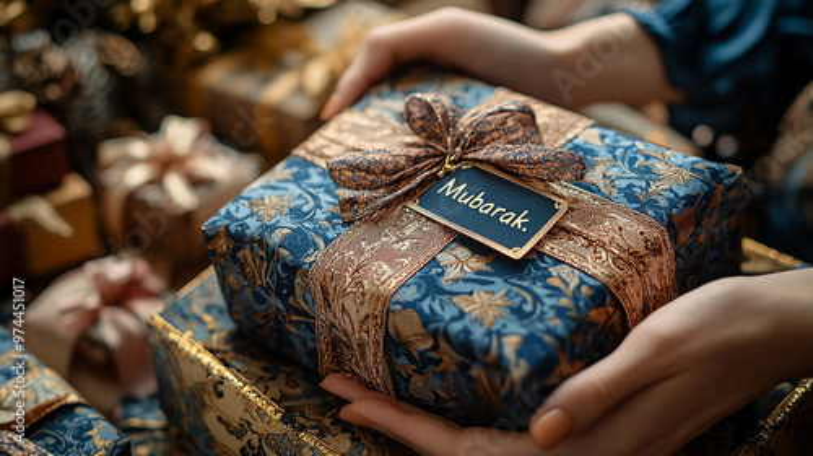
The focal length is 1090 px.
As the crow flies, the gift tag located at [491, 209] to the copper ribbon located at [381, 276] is 0.064m.
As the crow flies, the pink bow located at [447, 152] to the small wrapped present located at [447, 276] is 0.076m.
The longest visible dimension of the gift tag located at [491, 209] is 0.065m.
